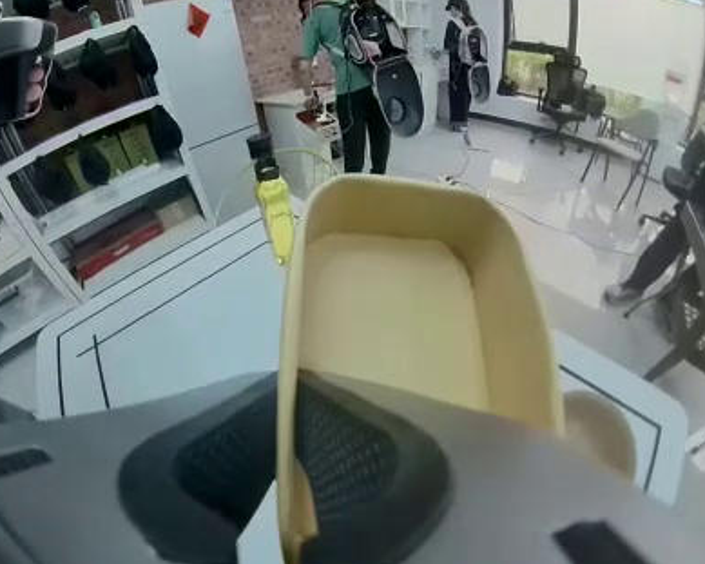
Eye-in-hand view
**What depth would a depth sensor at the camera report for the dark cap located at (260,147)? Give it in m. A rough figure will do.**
0.3

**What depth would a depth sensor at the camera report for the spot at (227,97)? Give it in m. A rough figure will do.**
1.3

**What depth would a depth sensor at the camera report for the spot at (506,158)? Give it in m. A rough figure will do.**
2.5

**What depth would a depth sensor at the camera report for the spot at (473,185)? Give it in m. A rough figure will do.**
2.2

